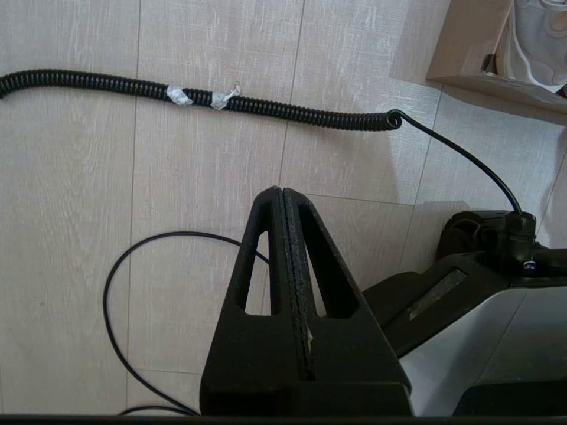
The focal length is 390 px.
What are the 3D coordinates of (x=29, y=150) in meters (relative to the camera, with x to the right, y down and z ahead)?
(-0.349, -0.085, 0.496)

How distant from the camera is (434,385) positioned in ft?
1.231

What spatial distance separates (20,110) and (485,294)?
58.4 cm

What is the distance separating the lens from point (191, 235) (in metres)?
0.552

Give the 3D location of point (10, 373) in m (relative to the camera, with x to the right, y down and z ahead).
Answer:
(-0.439, 0.260, 0.573)

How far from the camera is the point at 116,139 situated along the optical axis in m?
0.508

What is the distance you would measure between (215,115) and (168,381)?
42.7 centimetres

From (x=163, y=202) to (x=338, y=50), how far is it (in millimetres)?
316

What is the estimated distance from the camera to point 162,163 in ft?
1.720

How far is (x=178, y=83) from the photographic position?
0.502m

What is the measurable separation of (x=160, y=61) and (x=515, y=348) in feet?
1.681

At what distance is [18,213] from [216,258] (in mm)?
291

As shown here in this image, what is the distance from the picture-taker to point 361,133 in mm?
549

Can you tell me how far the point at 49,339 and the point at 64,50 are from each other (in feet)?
1.409

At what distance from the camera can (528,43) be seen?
0.481m

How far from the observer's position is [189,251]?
559mm

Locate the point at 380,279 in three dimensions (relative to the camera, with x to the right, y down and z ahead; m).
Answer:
(0.148, 0.103, 0.604)

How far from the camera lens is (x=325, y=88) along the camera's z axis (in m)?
0.528
